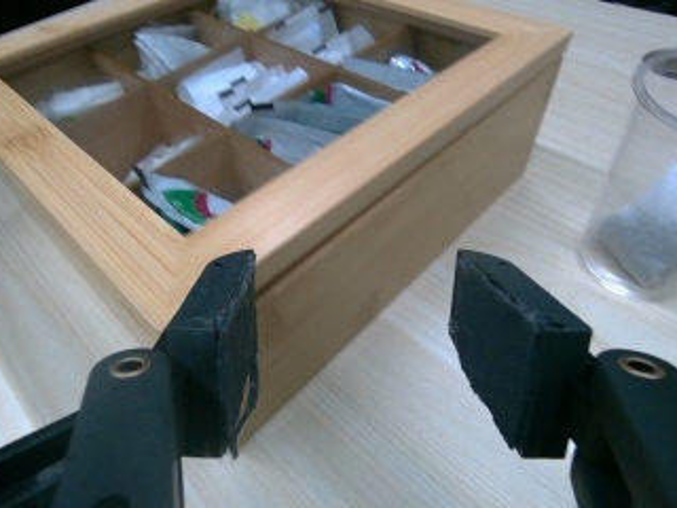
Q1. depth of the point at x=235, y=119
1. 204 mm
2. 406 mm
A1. 1

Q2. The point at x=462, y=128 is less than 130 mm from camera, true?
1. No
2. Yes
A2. 1

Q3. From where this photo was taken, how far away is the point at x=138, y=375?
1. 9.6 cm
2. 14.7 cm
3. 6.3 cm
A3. 3

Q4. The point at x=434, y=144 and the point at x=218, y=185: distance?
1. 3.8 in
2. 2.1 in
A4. 1

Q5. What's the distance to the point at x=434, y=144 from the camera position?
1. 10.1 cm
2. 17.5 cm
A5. 2

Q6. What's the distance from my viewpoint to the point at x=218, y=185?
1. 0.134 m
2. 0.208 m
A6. 2

